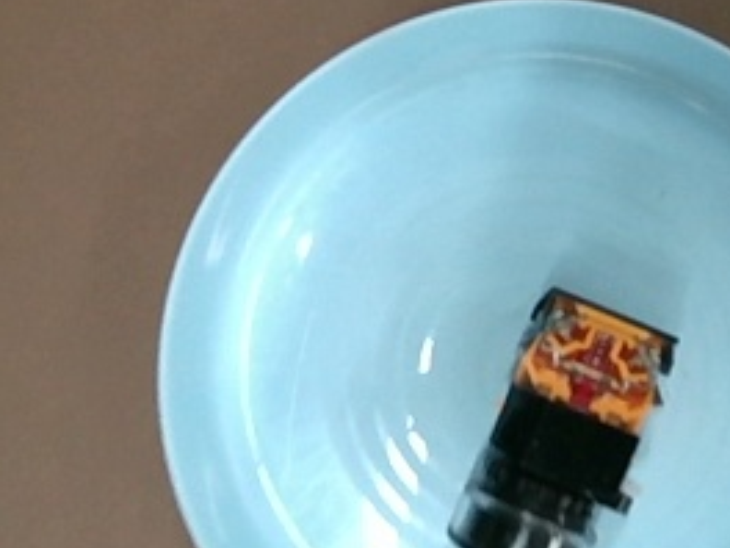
Q: From the camera's point of view, how much farther is pixel (x=95, y=322) than pixel (x=601, y=391)?
A: The depth gap between pixel (x=601, y=391) and the farther pixel (x=95, y=322) is 0.051 metres.
Q: What's the z-distance of pixel (x=429, y=463) from the camera?
A: Pixel (x=429, y=463) has a depth from the camera of 0.276 metres.
Q: Depth to pixel (x=557, y=167), please.
A: The estimated depth of pixel (x=557, y=167) from the camera is 0.270 metres.
Q: Depth to pixel (x=476, y=59), please.
A: From the lens, pixel (x=476, y=59) is about 0.267 metres away.
Q: how far is pixel (x=557, y=167) from pixel (x=637, y=51) in real life
A: From pixel (x=637, y=51) to pixel (x=557, y=167) it is 0.035 metres.
Q: How much is the distance from pixel (x=601, y=391) to pixel (x=95, y=322)?
A: From pixel (x=601, y=391) to pixel (x=95, y=322) it is 0.135 metres.
Q: Could you estimate how far pixel (x=222, y=70) is from the camera?
A: Pixel (x=222, y=70) appears at a camera distance of 0.290 metres.
